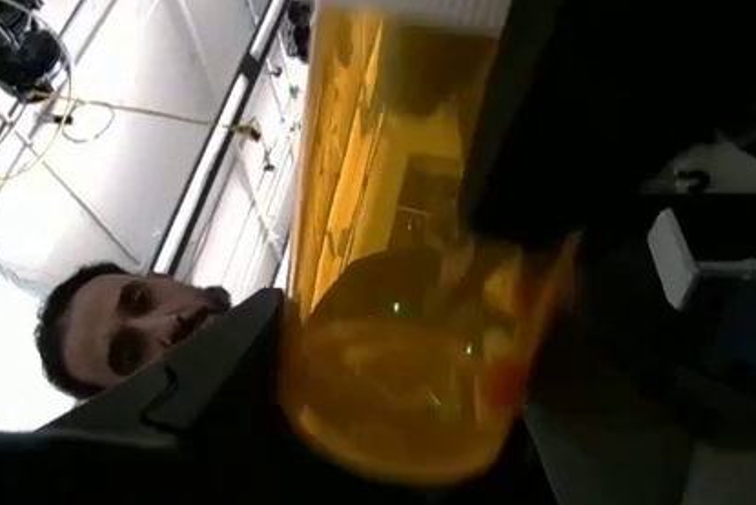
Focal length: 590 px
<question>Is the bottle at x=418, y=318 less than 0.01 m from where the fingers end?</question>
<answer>No.</answer>
